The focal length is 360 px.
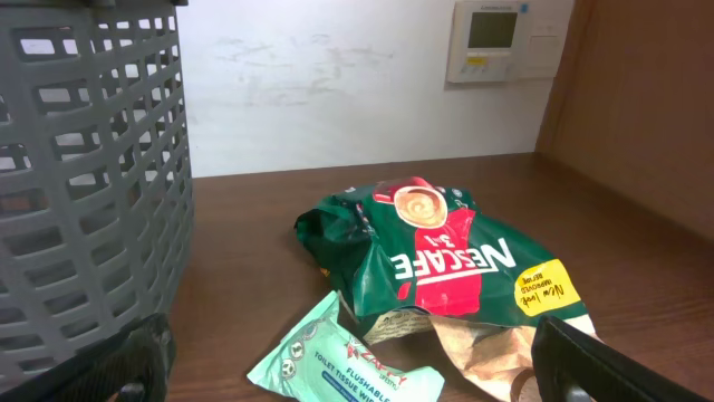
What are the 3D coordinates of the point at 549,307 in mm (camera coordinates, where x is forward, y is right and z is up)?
(304, 165, -91)

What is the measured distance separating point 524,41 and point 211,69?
50.8cm

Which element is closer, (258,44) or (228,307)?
(228,307)

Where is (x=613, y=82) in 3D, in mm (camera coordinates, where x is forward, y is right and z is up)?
(567, 410, 186)

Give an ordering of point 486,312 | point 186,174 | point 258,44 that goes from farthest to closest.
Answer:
point 258,44 > point 186,174 > point 486,312

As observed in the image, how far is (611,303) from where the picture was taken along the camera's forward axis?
13.99 inches

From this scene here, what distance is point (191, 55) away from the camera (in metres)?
0.51

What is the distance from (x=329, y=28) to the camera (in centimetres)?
53.5

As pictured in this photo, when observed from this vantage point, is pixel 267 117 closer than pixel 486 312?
No

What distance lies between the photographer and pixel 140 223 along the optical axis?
10.02 inches

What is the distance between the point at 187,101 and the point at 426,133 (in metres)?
0.40

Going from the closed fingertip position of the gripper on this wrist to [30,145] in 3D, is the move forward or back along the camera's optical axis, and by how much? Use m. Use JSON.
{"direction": "forward", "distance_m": 0.071}

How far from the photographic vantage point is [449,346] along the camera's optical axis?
26.4cm

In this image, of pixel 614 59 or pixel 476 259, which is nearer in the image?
pixel 476 259

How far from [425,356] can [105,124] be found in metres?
0.28

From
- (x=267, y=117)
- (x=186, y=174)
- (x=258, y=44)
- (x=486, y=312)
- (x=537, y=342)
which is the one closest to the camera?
(x=537, y=342)

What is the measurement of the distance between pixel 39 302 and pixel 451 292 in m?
0.26

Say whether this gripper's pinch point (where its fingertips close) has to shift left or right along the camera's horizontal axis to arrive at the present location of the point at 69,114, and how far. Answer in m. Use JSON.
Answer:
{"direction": "left", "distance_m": 0.144}

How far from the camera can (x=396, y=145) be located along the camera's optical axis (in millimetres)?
653

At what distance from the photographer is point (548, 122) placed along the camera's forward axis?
27.24 inches

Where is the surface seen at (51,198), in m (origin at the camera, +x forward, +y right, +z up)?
(0.180, -0.151, 0.001)

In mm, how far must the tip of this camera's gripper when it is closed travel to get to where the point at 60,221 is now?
180

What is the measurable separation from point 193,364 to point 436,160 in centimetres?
53.0

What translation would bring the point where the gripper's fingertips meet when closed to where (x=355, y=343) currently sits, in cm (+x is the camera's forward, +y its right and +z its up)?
(14.9, 0.1, -6.2)

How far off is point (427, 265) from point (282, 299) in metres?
0.15

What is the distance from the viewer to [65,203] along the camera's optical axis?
18.6 centimetres

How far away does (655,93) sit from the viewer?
50.8cm
